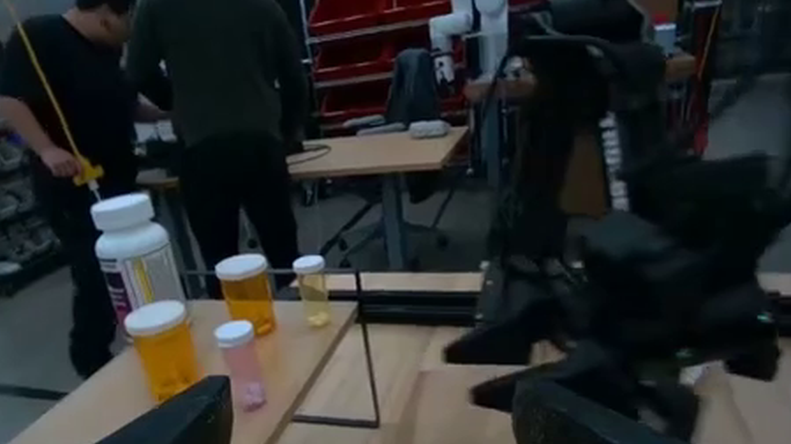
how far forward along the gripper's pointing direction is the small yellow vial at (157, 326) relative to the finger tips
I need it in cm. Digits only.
28.9
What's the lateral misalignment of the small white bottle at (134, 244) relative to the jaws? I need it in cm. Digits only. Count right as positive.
-18.3
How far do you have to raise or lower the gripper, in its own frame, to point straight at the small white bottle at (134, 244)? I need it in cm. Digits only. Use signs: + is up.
-6.2
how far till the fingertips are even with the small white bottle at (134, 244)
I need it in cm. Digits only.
39.1
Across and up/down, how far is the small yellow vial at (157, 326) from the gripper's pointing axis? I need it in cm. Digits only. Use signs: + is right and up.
(-13.7, -9.9)
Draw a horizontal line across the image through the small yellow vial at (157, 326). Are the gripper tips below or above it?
below
